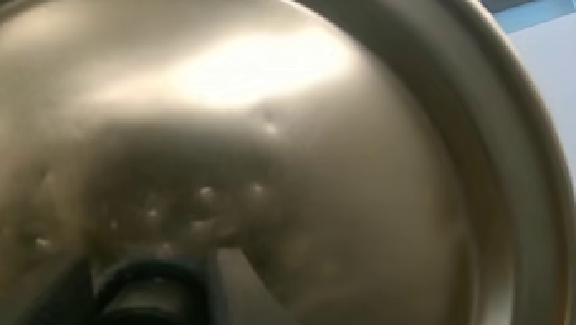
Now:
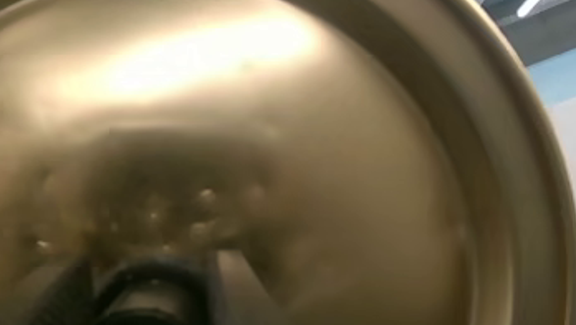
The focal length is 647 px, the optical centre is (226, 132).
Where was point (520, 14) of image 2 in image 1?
out of view
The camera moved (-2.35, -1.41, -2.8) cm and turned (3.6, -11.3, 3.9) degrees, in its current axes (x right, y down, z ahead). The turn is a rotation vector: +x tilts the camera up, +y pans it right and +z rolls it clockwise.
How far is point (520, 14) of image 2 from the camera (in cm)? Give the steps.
Same point in image 1: out of view, so can't triangulate
Depth: about 539.4 cm
